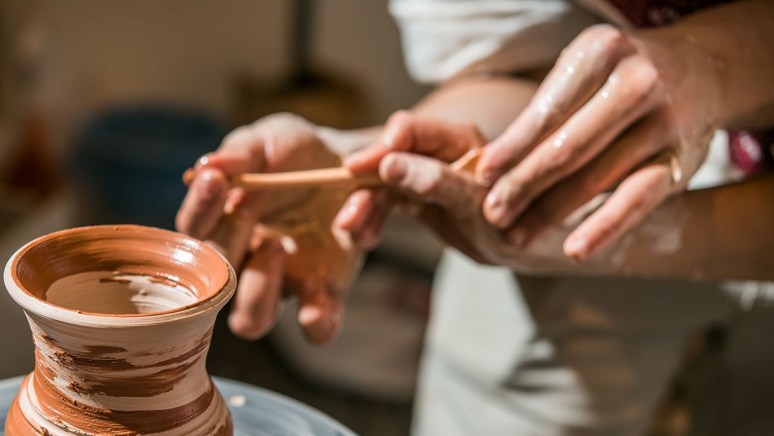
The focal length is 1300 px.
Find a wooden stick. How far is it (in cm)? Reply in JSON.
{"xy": [322, 176], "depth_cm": 58.7}
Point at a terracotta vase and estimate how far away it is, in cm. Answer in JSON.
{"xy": [120, 377], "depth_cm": 49.2}
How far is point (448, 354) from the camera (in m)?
0.783
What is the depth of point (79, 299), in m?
0.533
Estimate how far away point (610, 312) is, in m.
0.722
